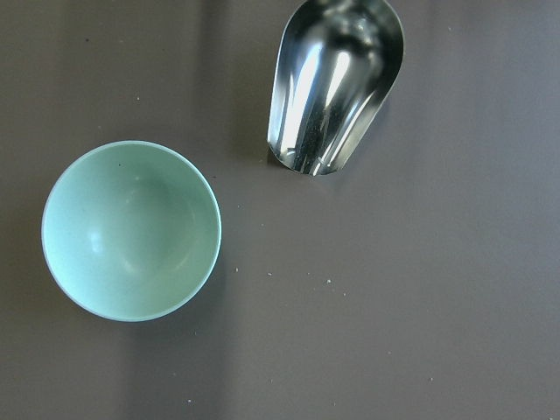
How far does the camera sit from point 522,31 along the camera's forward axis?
0.353 m

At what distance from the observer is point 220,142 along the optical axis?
1.171 ft

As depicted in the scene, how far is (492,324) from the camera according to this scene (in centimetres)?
35.0

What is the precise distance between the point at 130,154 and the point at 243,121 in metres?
0.100

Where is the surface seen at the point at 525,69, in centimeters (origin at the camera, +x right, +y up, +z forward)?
(21.4, 12.2, 35.3)

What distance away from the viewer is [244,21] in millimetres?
357

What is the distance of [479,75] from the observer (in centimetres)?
35.3

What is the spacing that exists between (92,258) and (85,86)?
0.152 meters

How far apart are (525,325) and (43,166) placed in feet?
1.459

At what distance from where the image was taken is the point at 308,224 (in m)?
0.354

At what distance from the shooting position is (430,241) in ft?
1.155

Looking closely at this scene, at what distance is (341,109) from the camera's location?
336 millimetres

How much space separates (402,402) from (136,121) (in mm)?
338

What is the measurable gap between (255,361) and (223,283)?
2.88 inches

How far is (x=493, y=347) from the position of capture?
350 millimetres

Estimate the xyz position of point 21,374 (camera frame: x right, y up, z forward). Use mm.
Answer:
(-229, -146, 355)

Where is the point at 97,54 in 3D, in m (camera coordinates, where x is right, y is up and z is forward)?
(-0.163, 0.137, 0.358)

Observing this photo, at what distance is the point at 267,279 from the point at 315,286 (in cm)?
4.2
